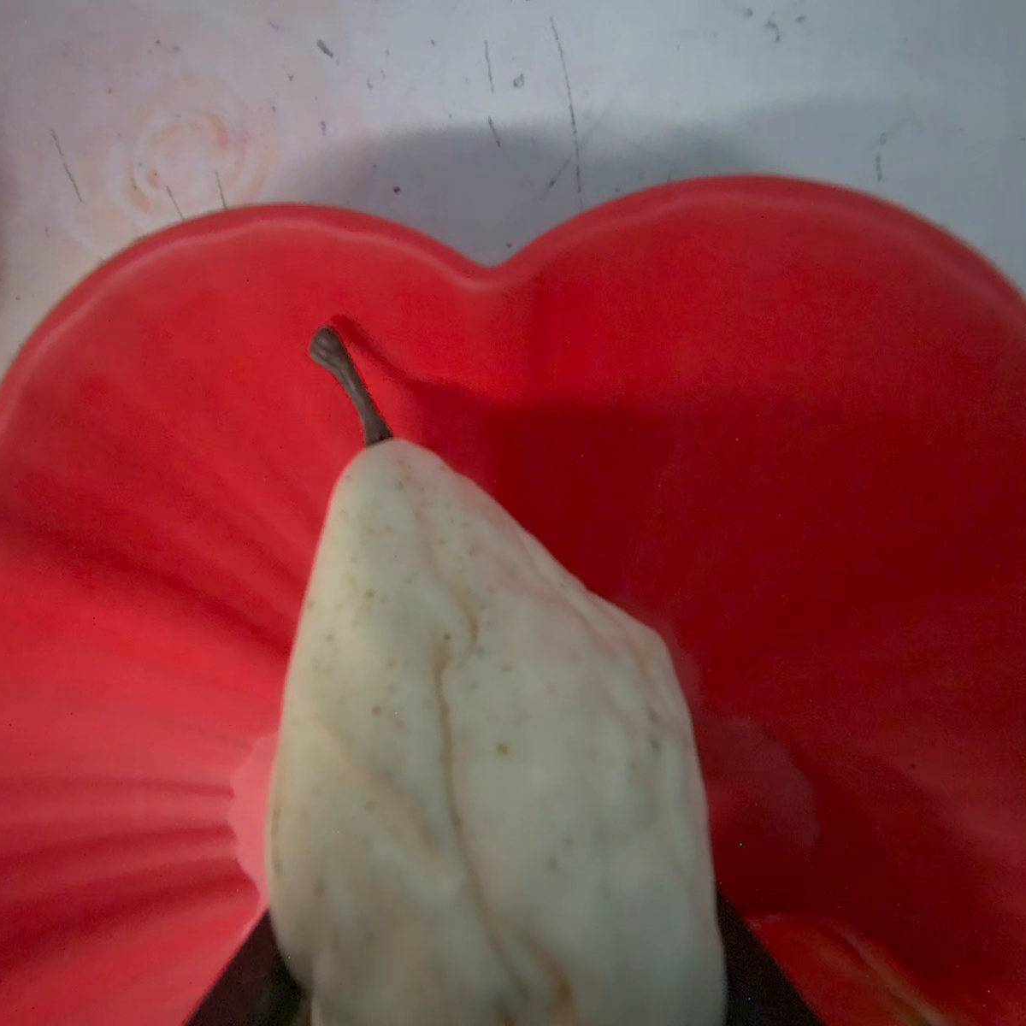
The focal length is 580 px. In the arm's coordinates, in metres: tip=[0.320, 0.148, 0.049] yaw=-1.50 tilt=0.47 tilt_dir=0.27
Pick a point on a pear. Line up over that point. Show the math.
Pear: pixel (489, 852)
Spot straight below the gripper: (498, 762)
Error right in the image ≈ 0.003 m
Error up in the image ≈ 0.020 m (as if seen from straight overhead; perspective puts the point's pixel below the landing spot)
Image right, in the arm's axes = (cos(yaw), sin(yaw)) = (cos(-1.50), sin(-1.50)) = (0.071, -0.997)
Image up, in the arm's axes = (-sin(yaw), cos(yaw)) = (0.997, 0.071)
Move = error right × image right + error up × image up = 0.003 × (0.071, -0.997) + 0.020 × (0.997, 0.071) = (0.020, -0.002) m
Goal = tip + move = (0.320, 0.148) + (0.020, -0.002) = (0.340, 0.146) m
Distance to move = √(0.020² + (-0.002)²) = 0.02010 m
Already lined up (within 0.02 m)? 0.02010 ≥ 0.02, so no
